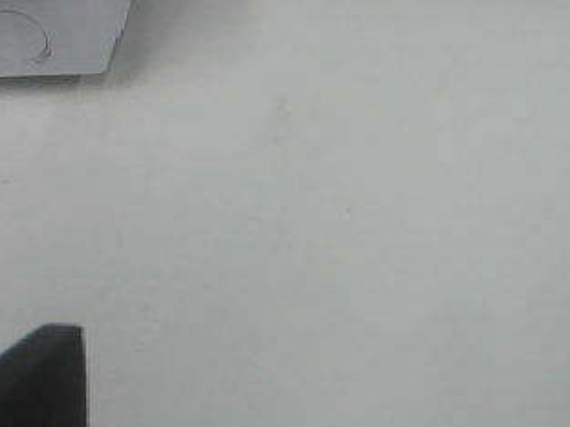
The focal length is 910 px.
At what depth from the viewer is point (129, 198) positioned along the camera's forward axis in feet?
1.587

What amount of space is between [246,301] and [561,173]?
0.582 feet

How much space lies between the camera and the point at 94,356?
423 mm

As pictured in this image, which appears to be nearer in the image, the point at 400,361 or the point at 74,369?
the point at 74,369

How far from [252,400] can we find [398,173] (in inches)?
5.79

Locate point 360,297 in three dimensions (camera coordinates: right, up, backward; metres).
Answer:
(0.035, -0.039, -0.429)

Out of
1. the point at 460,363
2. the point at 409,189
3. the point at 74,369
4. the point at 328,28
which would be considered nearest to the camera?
the point at 74,369

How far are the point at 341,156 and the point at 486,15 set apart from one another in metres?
0.152

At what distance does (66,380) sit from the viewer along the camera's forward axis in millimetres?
110

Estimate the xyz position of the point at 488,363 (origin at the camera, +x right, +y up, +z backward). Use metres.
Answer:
(0.089, -0.066, -0.400)

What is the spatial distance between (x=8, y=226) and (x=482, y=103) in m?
0.261

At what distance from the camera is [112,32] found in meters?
0.532

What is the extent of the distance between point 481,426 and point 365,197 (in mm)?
137

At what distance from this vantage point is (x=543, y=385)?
39.1 cm

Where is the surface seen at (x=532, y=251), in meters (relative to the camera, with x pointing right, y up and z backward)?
(0.120, -0.019, -0.438)

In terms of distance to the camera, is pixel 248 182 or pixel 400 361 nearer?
pixel 400 361

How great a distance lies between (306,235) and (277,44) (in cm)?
15.3

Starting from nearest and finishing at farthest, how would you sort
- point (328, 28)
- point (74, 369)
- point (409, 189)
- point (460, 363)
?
point (74, 369), point (460, 363), point (409, 189), point (328, 28)

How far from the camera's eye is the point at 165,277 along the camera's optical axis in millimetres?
448

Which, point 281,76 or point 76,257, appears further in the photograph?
point 281,76

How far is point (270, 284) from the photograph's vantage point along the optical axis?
1.441 feet

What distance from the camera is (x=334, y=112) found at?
514 millimetres

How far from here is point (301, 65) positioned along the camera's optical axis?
1.781 ft
